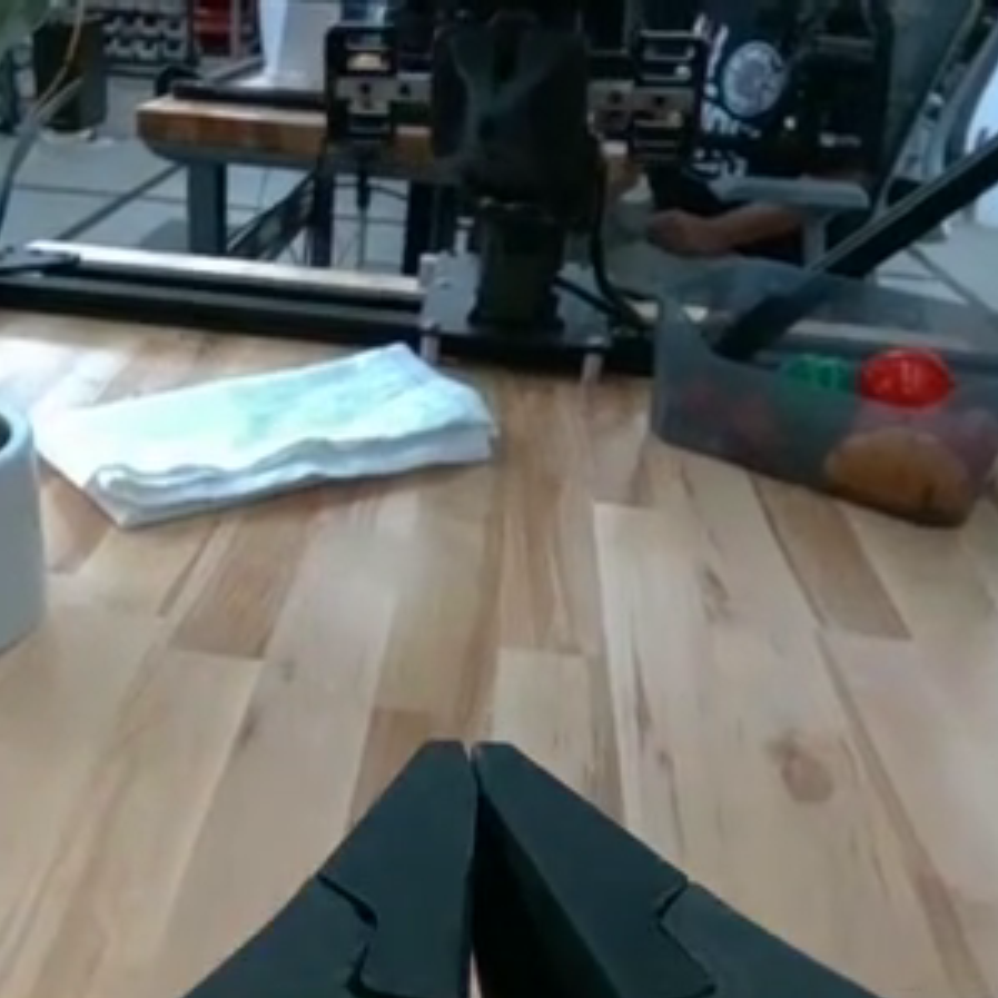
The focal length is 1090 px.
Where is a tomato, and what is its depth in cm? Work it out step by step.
Pixel: (902, 382)
Opposite edges: (859, 378), (952, 378)
Apparent span = 952 - 859 = 93 px
True span: about 4.5 cm
Depth = focal length * true span / apparent span = 1090 * 4.5 / 93 = 52.7 cm
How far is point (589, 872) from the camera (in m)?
0.076
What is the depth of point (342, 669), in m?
0.415
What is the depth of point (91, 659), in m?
0.411
